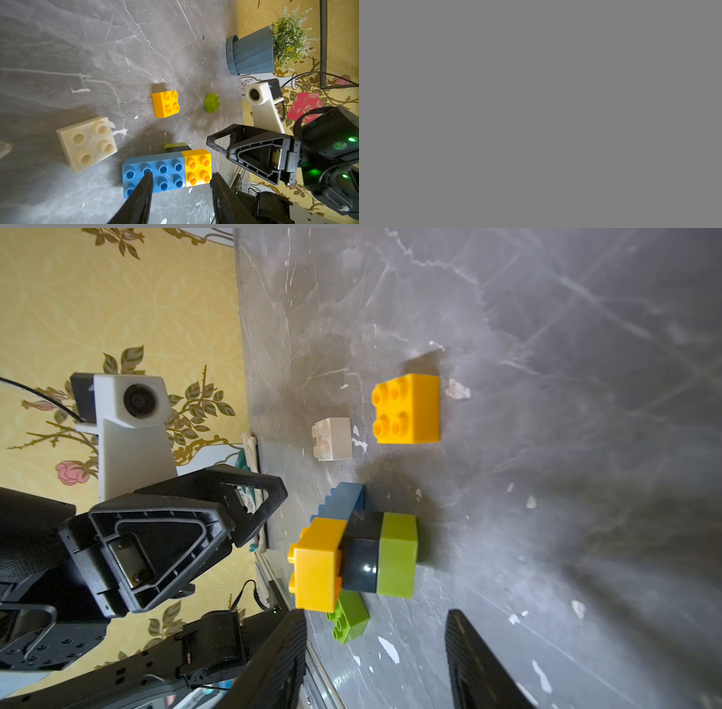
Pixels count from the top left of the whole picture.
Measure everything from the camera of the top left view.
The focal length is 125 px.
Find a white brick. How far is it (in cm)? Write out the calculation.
Position in the image: (87, 143)
Edge pixels: (81, 122), (97, 162)
Size in pixels = √((97 − 81)² + (162 − 122)²) = 43 px
Actual size ≈ 3.3 cm
Depth = focal length × actual size ÷ size in pixels = 125 × 3.3 ÷ 43 = 9.6 cm
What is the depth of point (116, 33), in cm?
13.5
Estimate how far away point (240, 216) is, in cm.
5.7
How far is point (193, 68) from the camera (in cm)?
25.7
